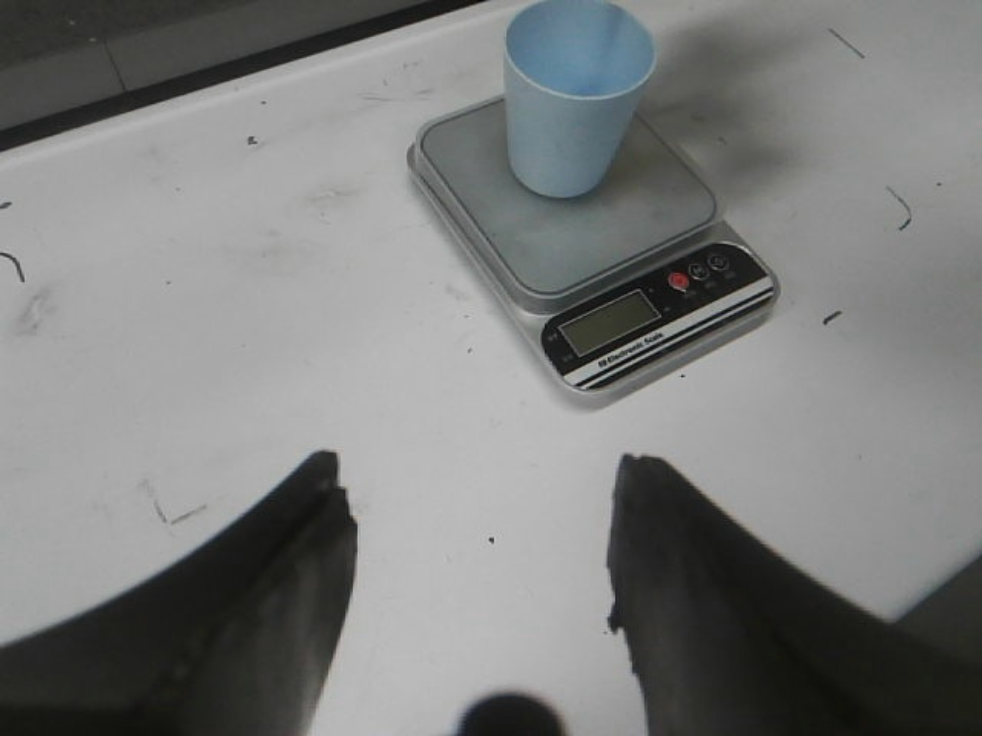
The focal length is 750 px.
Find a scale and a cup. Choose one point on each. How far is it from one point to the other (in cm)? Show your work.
Scale: at (625, 279), depth ≈ 41.8 cm
Cup: at (577, 54), depth ≈ 40.9 cm
Offset in the image plane ≈ 12.4 cm
Depth offset = 41.8 - 40.9 = 0.9 cm
Total distance = √(offset in the image plane² + depth offset²) = √(12.4² + 0.9²) = 12.4 cm
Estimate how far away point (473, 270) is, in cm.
44.4
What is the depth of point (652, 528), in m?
0.104
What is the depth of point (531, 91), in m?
0.358
